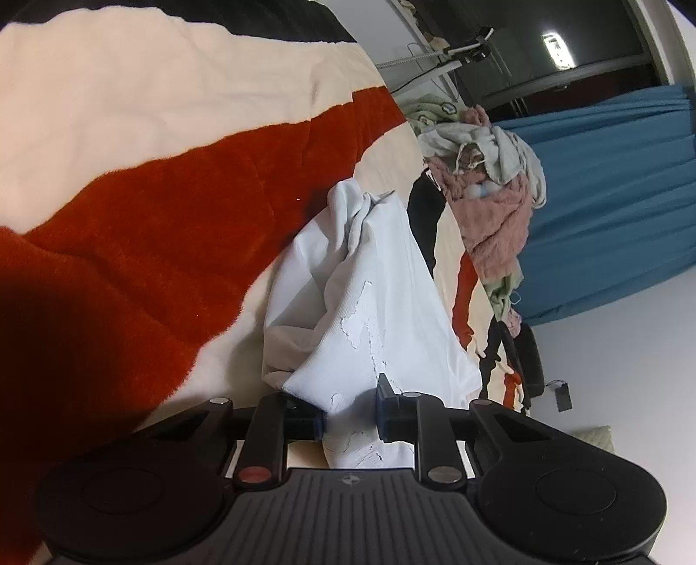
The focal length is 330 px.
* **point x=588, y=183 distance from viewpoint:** 138.4 centimetres.
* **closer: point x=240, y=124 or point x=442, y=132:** Point x=240, y=124.
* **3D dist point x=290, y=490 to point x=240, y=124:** 19.8 centimetres.
